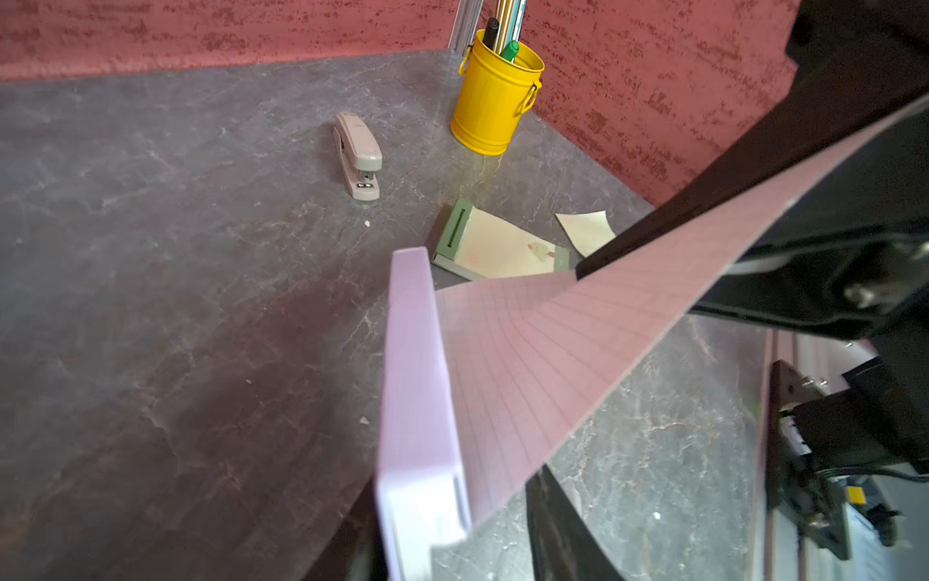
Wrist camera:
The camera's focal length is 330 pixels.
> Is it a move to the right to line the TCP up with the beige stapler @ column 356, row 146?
no
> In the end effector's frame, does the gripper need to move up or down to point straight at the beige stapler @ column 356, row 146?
Up.
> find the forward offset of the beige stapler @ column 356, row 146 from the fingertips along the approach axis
Approx. 28.3 centimeters.
